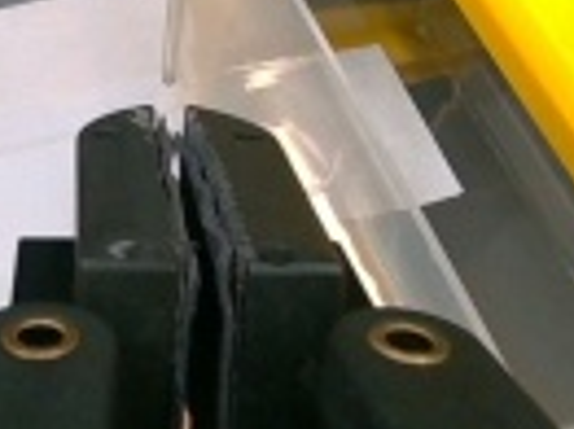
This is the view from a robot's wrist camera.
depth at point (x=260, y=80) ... 169mm
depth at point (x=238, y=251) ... 79mm
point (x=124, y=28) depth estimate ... 203mm
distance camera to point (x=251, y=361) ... 78mm
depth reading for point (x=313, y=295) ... 77mm
